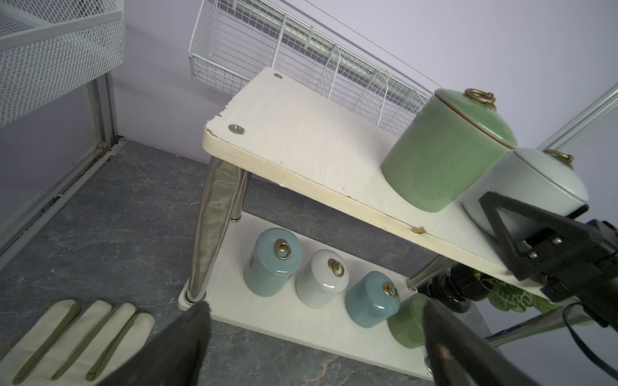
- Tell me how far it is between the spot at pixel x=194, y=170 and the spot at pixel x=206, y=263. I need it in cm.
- approx 37.7 centimetres
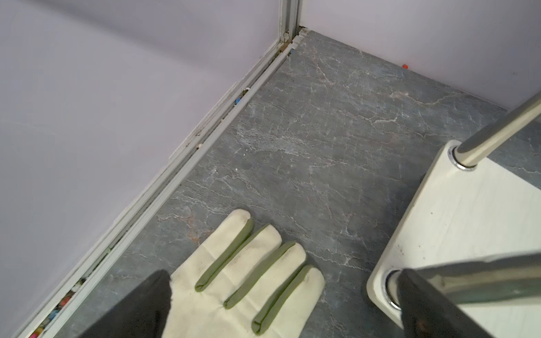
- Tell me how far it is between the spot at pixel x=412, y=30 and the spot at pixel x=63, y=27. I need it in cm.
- approx 47.6 centimetres
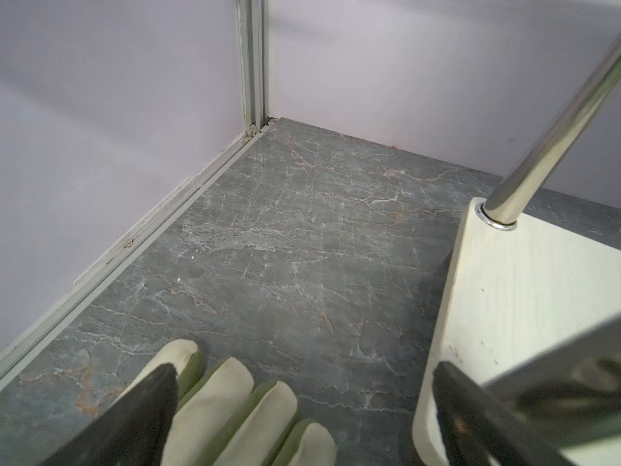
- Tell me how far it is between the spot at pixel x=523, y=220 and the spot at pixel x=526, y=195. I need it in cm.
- approx 3.7 centimetres
